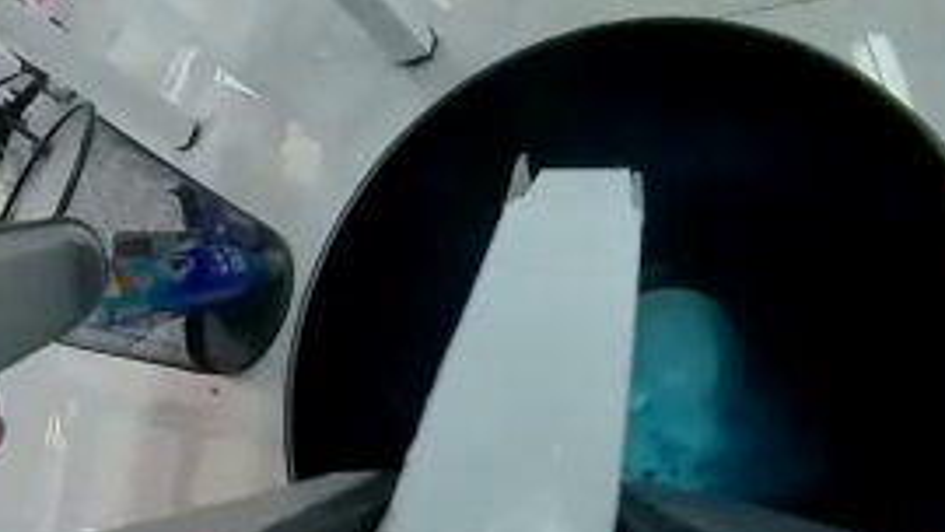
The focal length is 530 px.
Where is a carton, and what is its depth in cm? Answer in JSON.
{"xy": [530, 379], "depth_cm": 9.7}
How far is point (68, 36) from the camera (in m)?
0.65
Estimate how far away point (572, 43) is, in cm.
18.0
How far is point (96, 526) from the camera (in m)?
0.58
